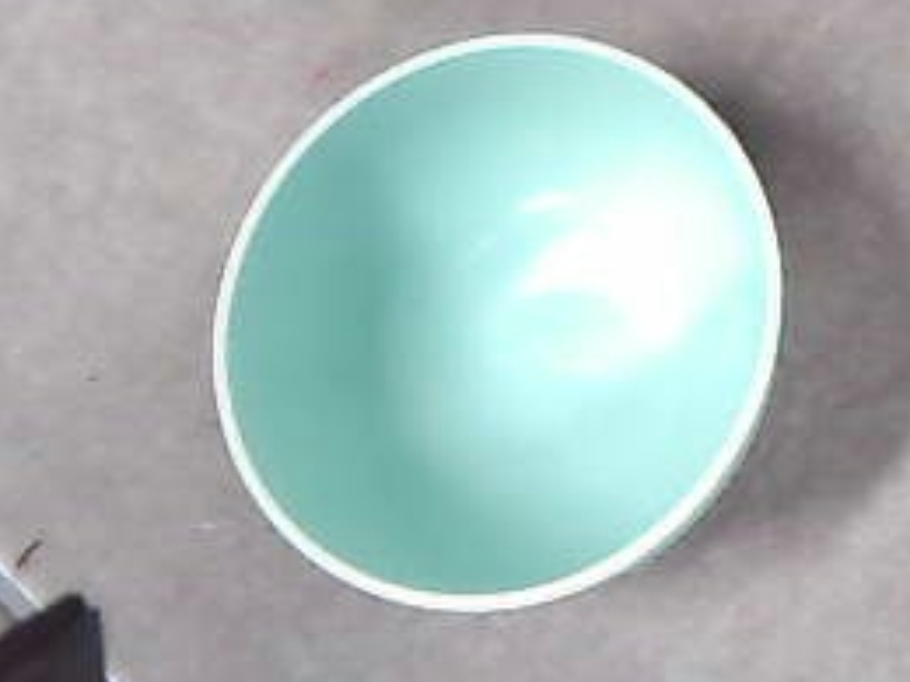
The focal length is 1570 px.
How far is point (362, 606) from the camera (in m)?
0.36
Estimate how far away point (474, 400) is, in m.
0.36
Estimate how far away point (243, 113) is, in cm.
41.0
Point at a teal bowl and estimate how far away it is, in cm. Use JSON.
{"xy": [495, 341], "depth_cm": 36.8}
